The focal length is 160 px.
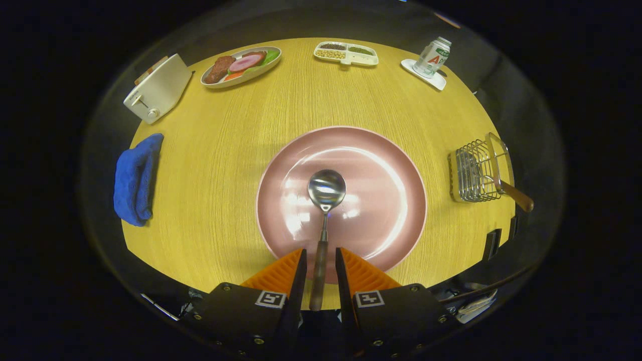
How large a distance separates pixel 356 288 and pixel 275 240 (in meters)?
0.108

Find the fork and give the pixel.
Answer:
(514, 195)

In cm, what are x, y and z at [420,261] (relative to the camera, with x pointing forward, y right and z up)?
(18.0, 13.5, -12.0)

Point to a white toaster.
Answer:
(158,90)

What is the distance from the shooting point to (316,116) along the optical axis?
21.2 centimetres

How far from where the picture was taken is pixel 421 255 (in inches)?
7.18

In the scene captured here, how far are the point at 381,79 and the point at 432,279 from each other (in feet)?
1.387

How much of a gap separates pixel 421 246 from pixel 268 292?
0.671 feet

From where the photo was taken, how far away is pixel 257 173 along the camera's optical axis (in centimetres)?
19.0

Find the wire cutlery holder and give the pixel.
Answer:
[474, 173]

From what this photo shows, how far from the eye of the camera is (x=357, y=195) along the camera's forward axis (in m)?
0.186

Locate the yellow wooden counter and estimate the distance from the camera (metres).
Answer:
(225, 165), 0.190 metres

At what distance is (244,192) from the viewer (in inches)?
7.26

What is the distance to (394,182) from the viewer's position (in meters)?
0.187

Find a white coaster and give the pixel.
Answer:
(437,82)

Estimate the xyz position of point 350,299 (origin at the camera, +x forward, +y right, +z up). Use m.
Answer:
(0.070, 0.015, -0.072)

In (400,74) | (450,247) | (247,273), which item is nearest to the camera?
(247,273)

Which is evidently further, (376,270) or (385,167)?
(385,167)

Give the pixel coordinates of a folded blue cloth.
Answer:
(135,180)

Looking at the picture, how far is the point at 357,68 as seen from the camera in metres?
0.255

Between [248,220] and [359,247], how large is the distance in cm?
13.6

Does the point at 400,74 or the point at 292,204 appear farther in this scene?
the point at 400,74

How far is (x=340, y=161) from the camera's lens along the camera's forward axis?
18.8cm
